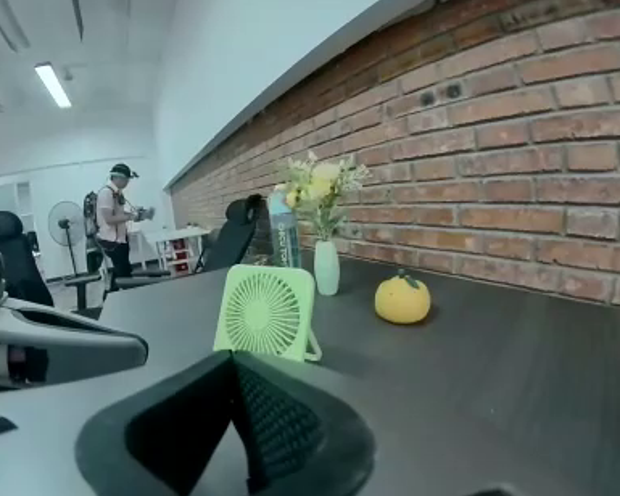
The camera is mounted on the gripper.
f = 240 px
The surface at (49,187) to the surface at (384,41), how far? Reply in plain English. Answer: Measured point to point, the surface at (49,187) and the surface at (384,41) are 5.086 m apart.
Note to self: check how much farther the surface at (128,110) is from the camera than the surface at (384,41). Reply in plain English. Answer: The surface at (128,110) is more remote from the camera than the surface at (384,41) by 2.683 m.
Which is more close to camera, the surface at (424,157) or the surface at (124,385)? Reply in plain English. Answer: Comparing the surface at (424,157) and the surface at (124,385), the smaller distance from the camera belongs to the surface at (124,385).
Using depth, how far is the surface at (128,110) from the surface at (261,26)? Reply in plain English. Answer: The actual distance between the surface at (128,110) and the surface at (261,26) is close to 4.349 m.
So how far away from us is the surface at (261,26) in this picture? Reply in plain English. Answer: The distance from the camera to the surface at (261,26) comes out to 0.756 m.
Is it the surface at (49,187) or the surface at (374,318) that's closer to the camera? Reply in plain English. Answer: Comparing how far the surface at (49,187) and the surface at (374,318) are from the camera, the nearer is the surface at (374,318).
